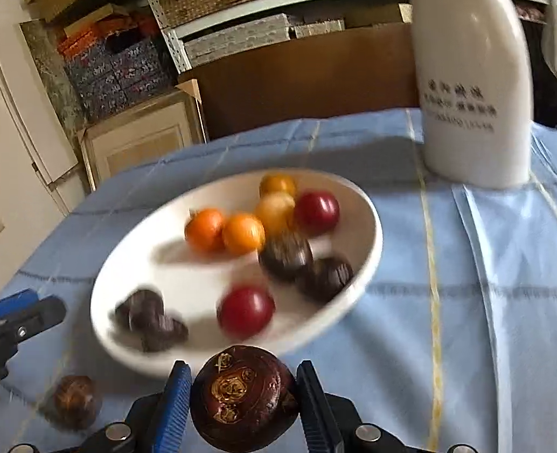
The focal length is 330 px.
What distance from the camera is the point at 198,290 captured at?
10.77 inches

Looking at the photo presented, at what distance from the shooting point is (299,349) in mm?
207

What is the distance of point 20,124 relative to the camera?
3.478 ft

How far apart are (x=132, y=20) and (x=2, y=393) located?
177.5 cm

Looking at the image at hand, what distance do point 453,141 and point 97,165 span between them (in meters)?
1.441

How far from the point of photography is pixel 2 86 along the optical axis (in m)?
0.948

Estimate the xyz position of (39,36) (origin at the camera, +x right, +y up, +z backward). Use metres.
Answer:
(-1.062, 0.976, -1.072)

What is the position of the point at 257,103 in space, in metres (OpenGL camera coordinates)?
(-0.067, 0.440, -1.129)

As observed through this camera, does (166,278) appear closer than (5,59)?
Yes

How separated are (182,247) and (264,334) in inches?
6.47

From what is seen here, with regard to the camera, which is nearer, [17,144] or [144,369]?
[144,369]

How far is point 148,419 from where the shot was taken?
0.072 metres

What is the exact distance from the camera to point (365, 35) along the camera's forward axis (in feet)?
3.055

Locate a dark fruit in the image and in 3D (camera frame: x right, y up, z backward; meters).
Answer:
(243, 404), at (-0.011, -0.058, -0.097)

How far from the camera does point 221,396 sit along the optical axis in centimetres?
10.0

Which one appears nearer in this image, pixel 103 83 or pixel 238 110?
pixel 238 110

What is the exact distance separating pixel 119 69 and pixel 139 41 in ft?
0.509

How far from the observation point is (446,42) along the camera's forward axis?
26.0cm

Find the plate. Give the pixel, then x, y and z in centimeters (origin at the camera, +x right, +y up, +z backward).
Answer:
(367, 264), at (5.7, -2.3, -20.7)
